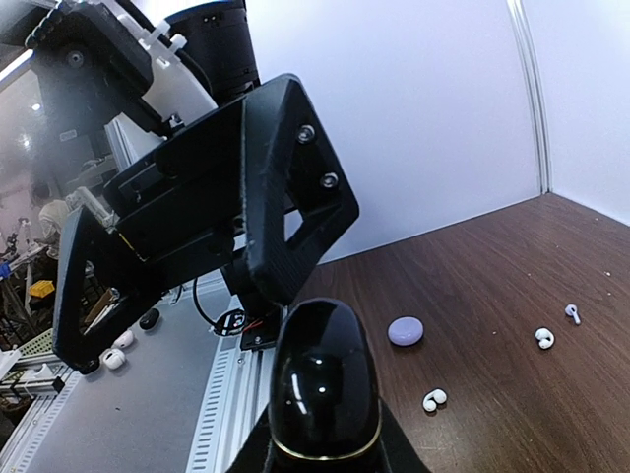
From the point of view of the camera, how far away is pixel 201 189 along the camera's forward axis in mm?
148

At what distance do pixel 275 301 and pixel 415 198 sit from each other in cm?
73.7

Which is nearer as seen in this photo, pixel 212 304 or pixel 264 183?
pixel 264 183

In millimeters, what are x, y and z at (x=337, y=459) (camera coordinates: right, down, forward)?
(4, 50, 62)

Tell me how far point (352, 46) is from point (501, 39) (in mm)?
388

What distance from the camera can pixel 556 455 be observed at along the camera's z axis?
21.0 centimetres

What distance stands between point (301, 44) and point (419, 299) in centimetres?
55.2

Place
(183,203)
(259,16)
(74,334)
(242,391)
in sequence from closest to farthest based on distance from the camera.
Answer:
(74,334)
(183,203)
(242,391)
(259,16)

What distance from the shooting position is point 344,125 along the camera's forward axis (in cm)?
69.5

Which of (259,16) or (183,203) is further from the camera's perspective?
(259,16)

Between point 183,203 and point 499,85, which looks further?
point 499,85

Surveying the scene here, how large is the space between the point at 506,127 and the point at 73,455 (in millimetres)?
1115

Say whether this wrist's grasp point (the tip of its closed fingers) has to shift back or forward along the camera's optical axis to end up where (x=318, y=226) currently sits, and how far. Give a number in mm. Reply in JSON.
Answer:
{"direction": "forward", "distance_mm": 19}

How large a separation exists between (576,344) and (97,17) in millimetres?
510

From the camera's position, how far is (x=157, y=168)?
0.486 ft

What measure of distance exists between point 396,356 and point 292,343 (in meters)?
0.37

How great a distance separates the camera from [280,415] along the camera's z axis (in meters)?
0.07

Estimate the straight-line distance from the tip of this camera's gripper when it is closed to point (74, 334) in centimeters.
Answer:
9.9

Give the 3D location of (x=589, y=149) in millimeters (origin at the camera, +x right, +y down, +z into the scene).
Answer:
(611, -192, 569)

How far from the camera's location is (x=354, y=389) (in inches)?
2.88

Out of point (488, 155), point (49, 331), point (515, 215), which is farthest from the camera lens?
point (49, 331)

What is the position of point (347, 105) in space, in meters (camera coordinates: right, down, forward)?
(0.061, -0.275, 0.682)

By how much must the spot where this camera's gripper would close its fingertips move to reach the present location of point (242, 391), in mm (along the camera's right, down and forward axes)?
(-110, 166, 333)

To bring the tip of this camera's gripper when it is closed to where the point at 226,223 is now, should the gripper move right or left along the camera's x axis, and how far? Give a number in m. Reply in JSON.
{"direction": "left", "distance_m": 0.048}

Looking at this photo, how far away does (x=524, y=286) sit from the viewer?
0.45 meters

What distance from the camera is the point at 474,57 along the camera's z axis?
661mm

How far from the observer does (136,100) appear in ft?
0.38
